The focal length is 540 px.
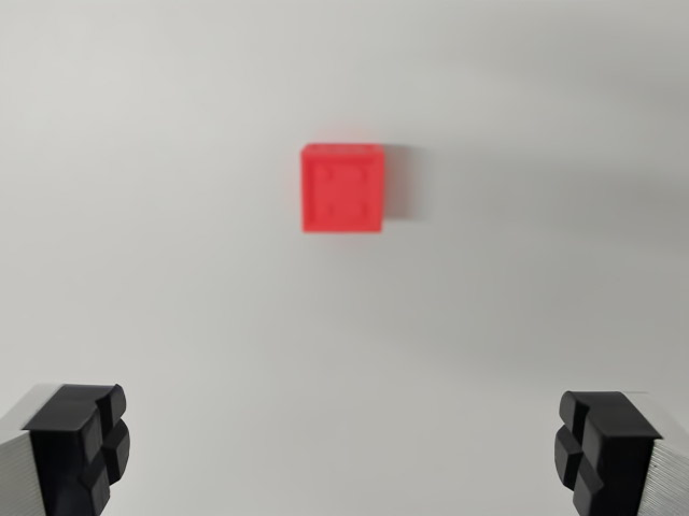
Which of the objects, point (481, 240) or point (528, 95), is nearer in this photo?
point (528, 95)

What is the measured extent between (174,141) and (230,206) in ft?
0.197

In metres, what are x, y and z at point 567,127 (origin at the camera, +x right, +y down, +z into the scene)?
(0.154, -0.095, 0.392)

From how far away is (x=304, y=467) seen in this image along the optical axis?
0.469 meters

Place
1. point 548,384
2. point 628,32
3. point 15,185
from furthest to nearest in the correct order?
point 548,384 → point 15,185 → point 628,32

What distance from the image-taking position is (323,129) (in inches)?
15.40

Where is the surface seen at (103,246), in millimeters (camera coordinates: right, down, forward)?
(-188, -10, 414)

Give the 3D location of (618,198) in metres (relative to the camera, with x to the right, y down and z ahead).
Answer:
(0.197, -0.045, 0.406)

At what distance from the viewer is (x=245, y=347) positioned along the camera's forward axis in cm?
43.8

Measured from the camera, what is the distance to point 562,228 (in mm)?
412

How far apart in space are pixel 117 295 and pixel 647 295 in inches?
16.19

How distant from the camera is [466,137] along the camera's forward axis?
1.291 feet

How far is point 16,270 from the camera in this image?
1.372ft

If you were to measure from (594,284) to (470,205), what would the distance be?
11.7 centimetres

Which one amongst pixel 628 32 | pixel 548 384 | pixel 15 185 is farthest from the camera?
pixel 548 384

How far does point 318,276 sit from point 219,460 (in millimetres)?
186

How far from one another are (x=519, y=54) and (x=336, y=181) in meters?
0.156

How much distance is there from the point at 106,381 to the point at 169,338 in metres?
0.066

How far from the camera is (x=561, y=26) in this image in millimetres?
373

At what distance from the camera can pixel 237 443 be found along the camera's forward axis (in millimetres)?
462

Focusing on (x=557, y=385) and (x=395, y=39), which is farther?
(x=557, y=385)

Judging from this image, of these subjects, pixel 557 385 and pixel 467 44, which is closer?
pixel 467 44

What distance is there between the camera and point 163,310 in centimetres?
42.8
